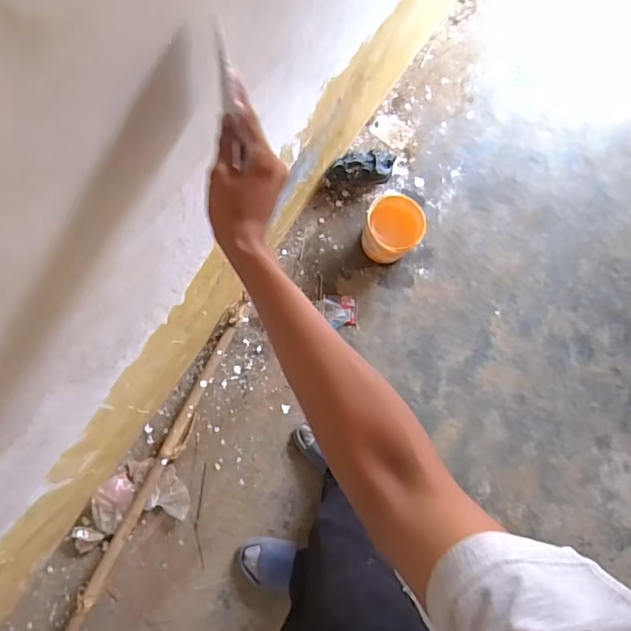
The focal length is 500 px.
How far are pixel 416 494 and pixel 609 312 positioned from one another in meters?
1.406

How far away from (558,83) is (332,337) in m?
1.589

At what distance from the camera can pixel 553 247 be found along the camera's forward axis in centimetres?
151.4

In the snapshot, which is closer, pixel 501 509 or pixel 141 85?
pixel 141 85

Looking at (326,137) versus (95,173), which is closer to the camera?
(95,173)

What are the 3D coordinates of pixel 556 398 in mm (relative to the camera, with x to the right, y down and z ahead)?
(707, 243, 1470)

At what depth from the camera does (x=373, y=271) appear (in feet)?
4.880

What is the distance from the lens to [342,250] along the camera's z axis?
1491mm

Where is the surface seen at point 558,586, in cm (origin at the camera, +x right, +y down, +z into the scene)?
(12.6, 14.0, 26.0)

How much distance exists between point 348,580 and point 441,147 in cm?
128.2

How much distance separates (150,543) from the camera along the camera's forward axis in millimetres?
1302

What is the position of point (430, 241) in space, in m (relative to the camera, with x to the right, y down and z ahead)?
(0.344, -0.221, 1.506)

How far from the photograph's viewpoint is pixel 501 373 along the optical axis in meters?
1.442

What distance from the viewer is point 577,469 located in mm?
1402

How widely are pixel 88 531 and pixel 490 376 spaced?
1.148 metres

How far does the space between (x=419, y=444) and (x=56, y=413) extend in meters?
0.593

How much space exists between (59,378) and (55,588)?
901 mm

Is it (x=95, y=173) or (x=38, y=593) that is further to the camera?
(x=38, y=593)

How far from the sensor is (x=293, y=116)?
0.882m

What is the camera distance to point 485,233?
1.489 metres

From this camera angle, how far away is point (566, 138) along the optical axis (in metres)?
1.559

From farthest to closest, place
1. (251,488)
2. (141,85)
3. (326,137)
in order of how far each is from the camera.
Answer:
1. (251,488)
2. (326,137)
3. (141,85)

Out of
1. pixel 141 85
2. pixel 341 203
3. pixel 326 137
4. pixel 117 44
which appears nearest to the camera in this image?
pixel 117 44
